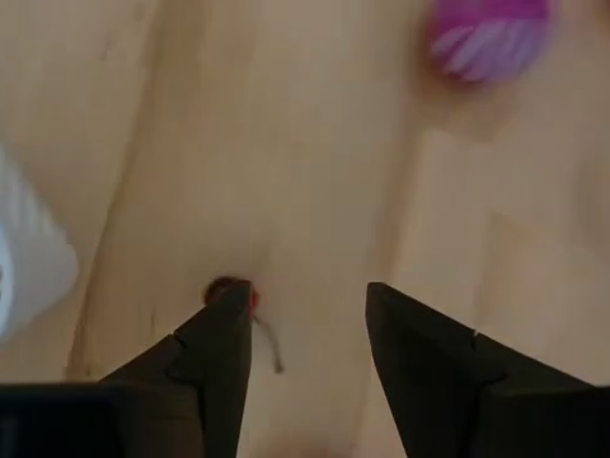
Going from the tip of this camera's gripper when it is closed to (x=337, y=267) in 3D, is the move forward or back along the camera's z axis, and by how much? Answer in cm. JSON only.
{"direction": "forward", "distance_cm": 9.0}

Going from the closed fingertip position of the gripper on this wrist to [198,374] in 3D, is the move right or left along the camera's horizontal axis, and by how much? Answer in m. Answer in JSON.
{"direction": "left", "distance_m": 0.017}

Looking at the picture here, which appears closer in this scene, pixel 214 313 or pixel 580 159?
pixel 214 313

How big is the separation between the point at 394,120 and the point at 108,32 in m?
0.141

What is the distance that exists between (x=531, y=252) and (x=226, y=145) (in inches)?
6.56

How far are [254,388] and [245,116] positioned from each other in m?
0.127

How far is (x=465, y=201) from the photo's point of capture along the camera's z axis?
0.217 meters

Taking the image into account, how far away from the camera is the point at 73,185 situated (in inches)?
6.83

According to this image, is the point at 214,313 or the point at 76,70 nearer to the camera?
the point at 214,313

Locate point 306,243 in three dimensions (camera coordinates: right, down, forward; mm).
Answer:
(0, 7, 197)

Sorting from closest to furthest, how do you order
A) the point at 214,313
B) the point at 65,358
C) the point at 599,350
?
the point at 214,313 → the point at 65,358 → the point at 599,350

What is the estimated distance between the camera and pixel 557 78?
9.16 inches

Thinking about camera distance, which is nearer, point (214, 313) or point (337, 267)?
point (214, 313)

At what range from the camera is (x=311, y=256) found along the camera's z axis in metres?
0.197

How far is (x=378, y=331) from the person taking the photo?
0.324 ft

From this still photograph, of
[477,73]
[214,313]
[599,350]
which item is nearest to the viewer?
[214,313]

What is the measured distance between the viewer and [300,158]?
19.8cm

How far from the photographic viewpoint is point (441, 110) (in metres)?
0.216

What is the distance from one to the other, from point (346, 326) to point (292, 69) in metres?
0.126

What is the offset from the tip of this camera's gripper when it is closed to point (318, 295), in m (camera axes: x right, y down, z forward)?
(0.005, 0.012, 0.087)

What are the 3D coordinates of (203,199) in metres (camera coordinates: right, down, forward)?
(-0.047, -0.014, 0.186)

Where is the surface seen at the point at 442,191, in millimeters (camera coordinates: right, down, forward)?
(69, -19, 214)

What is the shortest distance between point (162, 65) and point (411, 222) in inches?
5.53

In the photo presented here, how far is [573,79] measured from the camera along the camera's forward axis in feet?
0.770

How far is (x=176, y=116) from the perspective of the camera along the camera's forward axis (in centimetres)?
18.5

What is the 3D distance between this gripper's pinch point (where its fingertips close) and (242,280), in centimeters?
8.5

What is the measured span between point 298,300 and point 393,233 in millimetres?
58
